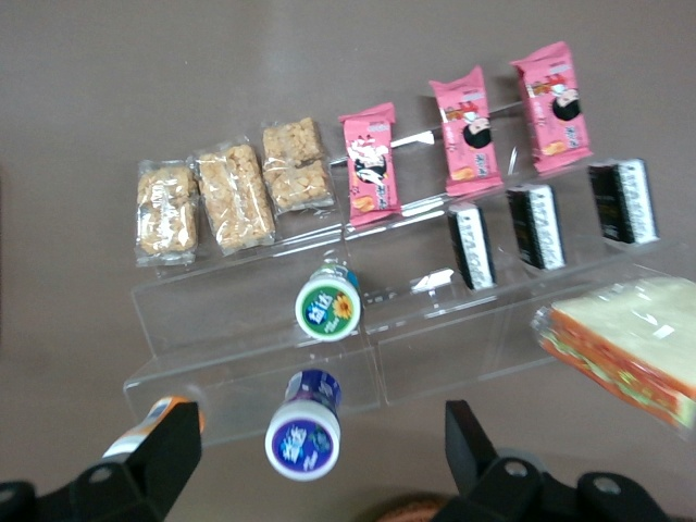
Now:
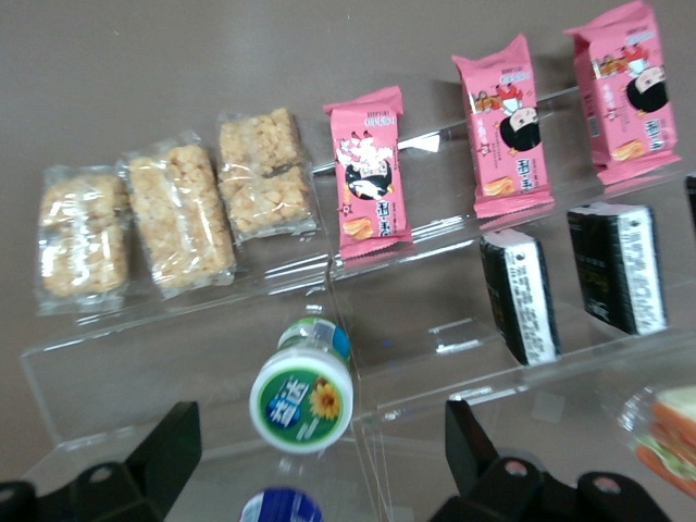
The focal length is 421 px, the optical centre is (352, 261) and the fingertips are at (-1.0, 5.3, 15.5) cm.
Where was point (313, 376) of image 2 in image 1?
[335, 290]
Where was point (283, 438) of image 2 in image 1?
[316, 331]
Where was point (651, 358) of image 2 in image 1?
[554, 284]
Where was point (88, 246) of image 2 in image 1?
[172, 217]
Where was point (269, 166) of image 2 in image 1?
[299, 160]
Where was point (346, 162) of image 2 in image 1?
[354, 157]
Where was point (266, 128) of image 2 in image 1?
[297, 132]
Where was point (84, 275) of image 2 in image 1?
[169, 238]
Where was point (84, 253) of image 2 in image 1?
[169, 222]
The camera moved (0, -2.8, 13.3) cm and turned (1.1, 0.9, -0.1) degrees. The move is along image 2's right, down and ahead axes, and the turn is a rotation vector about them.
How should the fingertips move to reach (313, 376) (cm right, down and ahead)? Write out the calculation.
Same point in image 1: (335, 290)
Lens distortion: small
Without the rotation = (335, 290) rotated by (-1.1, -0.9, 0.1) degrees = (328, 298)
Disparity in y = 298 - 376 = -78 px
Pixels from centre = 298 - 261 = 37 px
Depth = (focal length * move down - pixels from centre * move ahead) / disparity = (421 * (-2.8) - 37 * 13.3) / (-78) = (-1178.8 - 492.1) / (-78) = -1670.9 / (-78) = 21.4 cm
Right of the camera = (x - centre x) * depth / focal length = (313 - 352) * 21.4 / 421 = -2.0 cm
Down from the camera = (y - centre y) * depth / focal length = (376 - 261) * 21.4 / 421 = 5.8 cm
Offset = (right, down, depth) - fingertips = (-2.0, 5.8, 21.4) - (-1.0, 5.3, 15.5) = (-1.0, 0.5, 5.9) cm
Between the fingers? no
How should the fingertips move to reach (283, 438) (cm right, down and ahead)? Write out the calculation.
Same point in image 1: (316, 331)
Lens distortion: small
Without the rotation = (316, 331) rotated by (-1.1, -0.9, 0.1) degrees = (309, 339)
Disparity in y = 339 - 438 = -99 px
Pixels from centre = 339 - 261 = 78 px
Depth = (focal length * move down - pixels from centre * move ahead) / disparity = (421 * (-2.8) - 78 * 13.3) / (-99) = (-1178.8 - 1037.4) / (-99) = -2216.2 / (-99) = 22.4 cm
Right of the camera = (x - centre x) * depth / focal length = (283 - 352) * 22.4 / 421 = -3.7 cm
Down from the camera = (y - centre y) * depth / focal length = (438 - 261) * 22.4 / 421 = 9.4 cm
Offset = (right, down, depth) - fingertips = (-3.7, 9.4, 22.4) - (-1.0, 5.3, 15.5) = (-2.7, 4.1, 6.9) cm
Between the fingers? no
